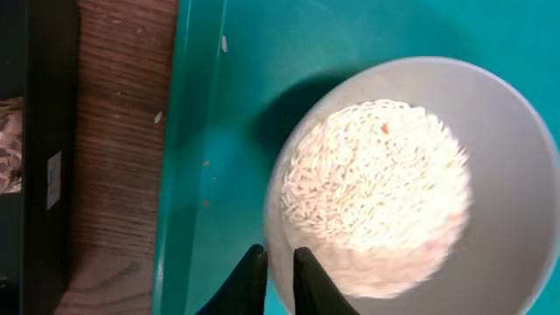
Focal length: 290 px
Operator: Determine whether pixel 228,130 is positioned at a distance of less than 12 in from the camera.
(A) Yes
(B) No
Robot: (A) Yes
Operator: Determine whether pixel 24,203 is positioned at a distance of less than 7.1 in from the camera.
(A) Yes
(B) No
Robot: (A) Yes
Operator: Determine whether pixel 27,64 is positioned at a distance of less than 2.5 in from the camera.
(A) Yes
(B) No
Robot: (B) No
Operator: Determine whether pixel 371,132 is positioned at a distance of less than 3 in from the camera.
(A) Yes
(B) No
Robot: (B) No
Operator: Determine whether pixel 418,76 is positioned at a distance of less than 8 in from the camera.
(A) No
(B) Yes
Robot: (B) Yes
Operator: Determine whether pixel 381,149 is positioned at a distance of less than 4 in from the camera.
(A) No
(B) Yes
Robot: (A) No
